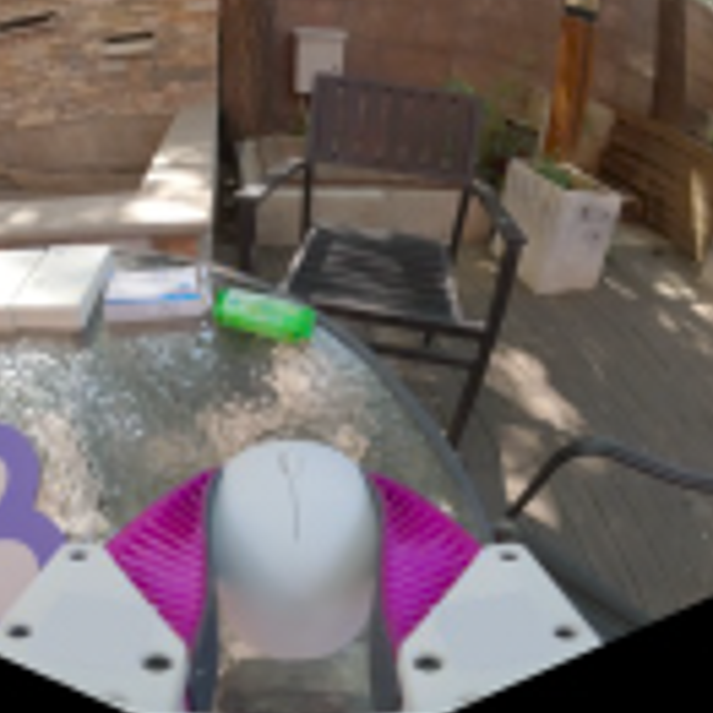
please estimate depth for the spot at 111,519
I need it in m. 0.264
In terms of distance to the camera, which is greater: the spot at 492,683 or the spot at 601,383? spot at 601,383
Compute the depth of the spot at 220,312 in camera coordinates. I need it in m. 0.436
